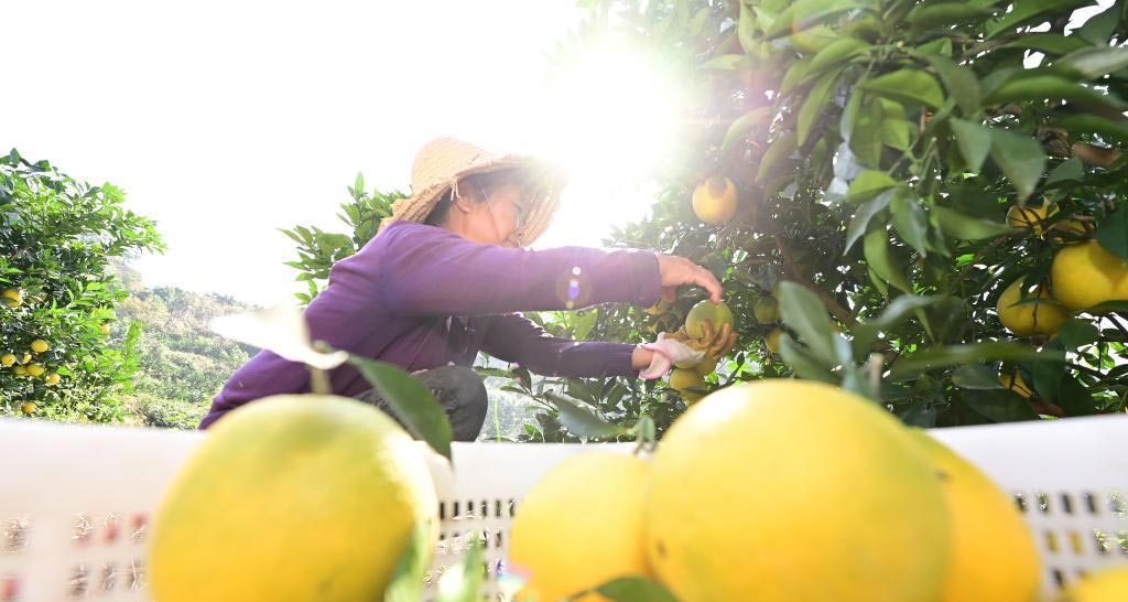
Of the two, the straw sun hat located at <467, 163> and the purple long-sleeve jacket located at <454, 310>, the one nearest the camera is the purple long-sleeve jacket.
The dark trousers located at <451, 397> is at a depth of 4.5 ft.
